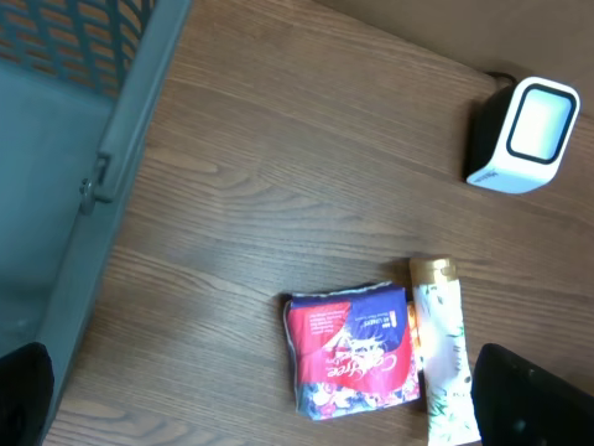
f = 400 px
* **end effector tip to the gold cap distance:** 15.6 in
